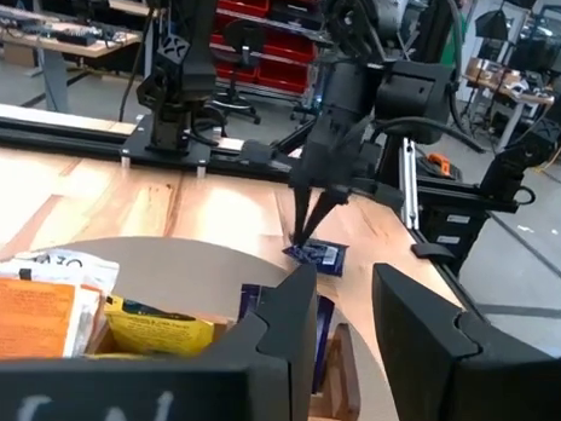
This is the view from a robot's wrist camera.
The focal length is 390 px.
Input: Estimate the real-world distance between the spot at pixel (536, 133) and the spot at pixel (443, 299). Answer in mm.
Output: 701mm
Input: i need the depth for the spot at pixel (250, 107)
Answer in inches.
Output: 151.0in
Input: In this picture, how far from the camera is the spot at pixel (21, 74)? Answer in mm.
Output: 3476mm
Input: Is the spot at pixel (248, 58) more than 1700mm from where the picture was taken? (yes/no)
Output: yes
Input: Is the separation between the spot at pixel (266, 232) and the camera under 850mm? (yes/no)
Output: yes
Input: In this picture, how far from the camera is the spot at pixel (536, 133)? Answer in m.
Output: 0.632m
